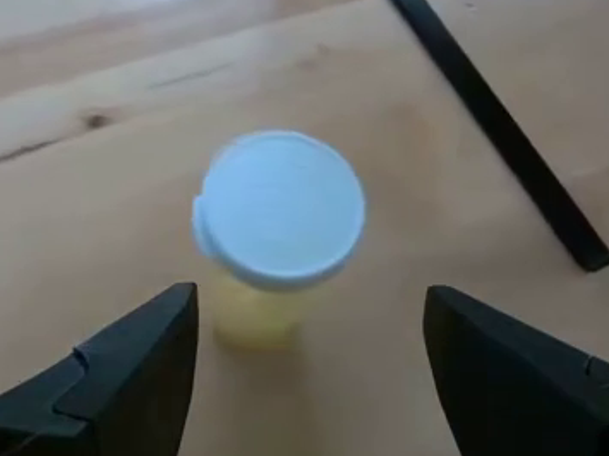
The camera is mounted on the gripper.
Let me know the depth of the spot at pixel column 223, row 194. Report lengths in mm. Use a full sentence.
From the viewpoint of this photo, the spot at pixel column 223, row 194 is 90 mm away.
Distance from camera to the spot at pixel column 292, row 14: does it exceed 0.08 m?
Yes
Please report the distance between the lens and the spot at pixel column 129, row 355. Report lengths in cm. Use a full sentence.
The spot at pixel column 129, row 355 is at a depth of 7.2 cm.
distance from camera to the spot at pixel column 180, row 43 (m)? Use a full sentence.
Relative to the camera, the spot at pixel column 180, row 43 sits at a depth of 0.177 m.
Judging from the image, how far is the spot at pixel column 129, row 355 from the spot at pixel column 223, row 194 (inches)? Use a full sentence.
The spot at pixel column 223, row 194 lies at a distance from the spot at pixel column 129, row 355 of about 1.2 in.
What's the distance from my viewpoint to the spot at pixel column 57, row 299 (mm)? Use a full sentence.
The range from the camera to the spot at pixel column 57, row 299 is 141 mm.
